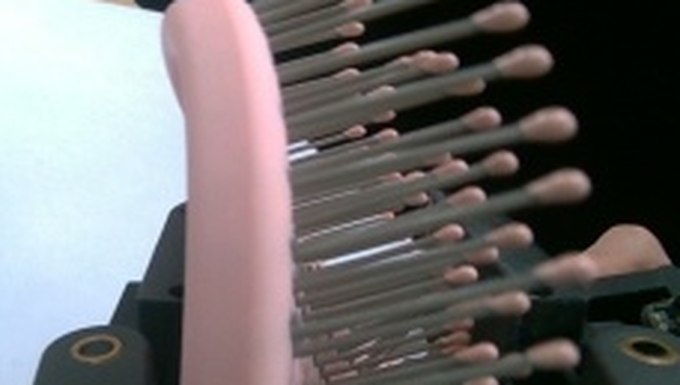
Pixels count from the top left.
Find the depth of the spot at pixel [132, 198]. In cm, please. No need to be exact. Answer in a sentence. It's roughly 33 cm from the lens.
I need to know which is nearer the camera, the spot at pixel [562, 85] or the spot at pixel [150, 120]. Tell me briefly. The spot at pixel [150, 120], I think.
What's the depth of the spot at pixel [615, 317] in this frame? In cm, please. No need to be exact. Answer in a sentence. Its depth is about 20 cm.
I want to know how far the spot at pixel [117, 73] is from the camera. In cm, please. No need to be exact. Tell me briefly. About 43 cm.
how far is the spot at pixel [117, 73] from the spot at pixel [615, 317] in real life
In cm, please. No need to be exact. Tell me briefly. 35 cm
What's the range from the camera to the spot at pixel [10, 156]? In cm, please. No need to be exact. Tell me briefly. Somewhere near 30 cm.
